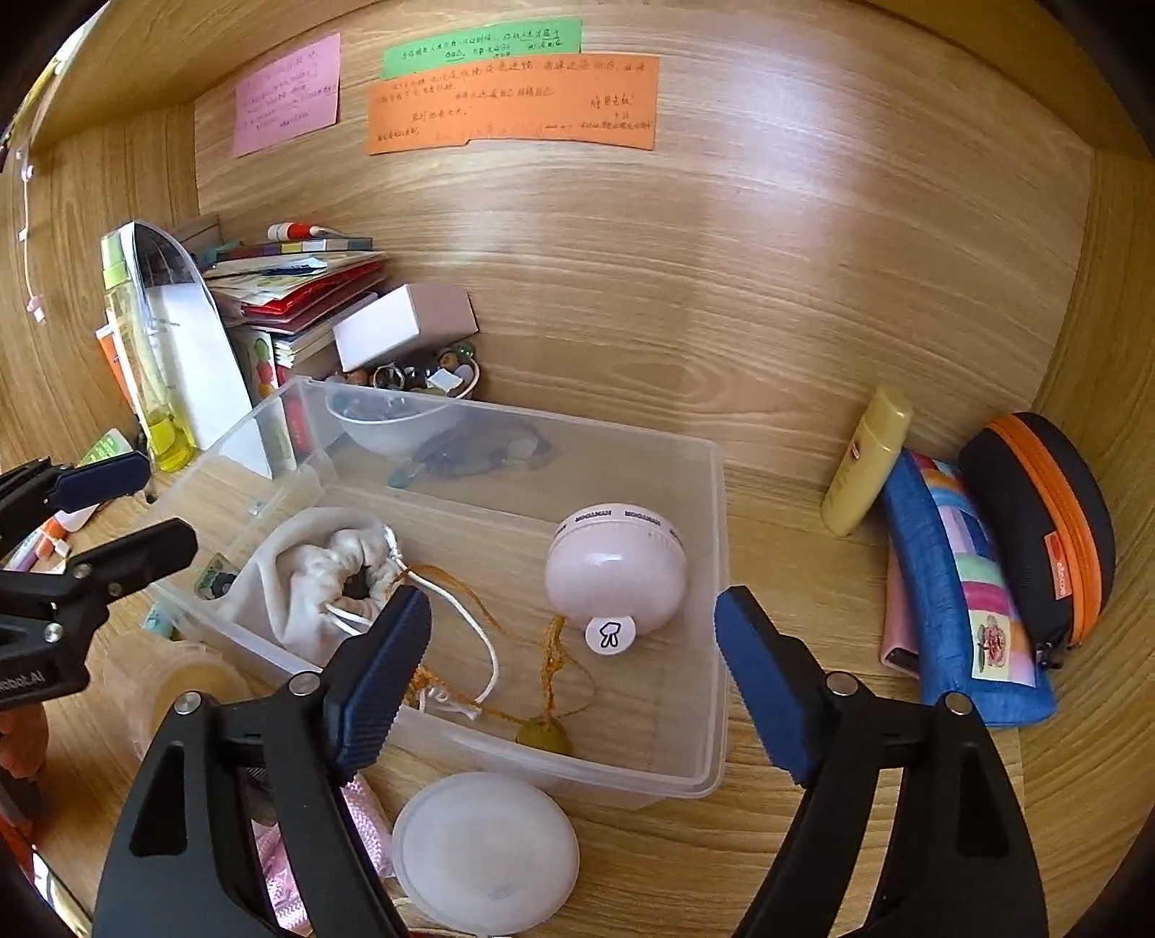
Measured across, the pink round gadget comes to 60 mm.
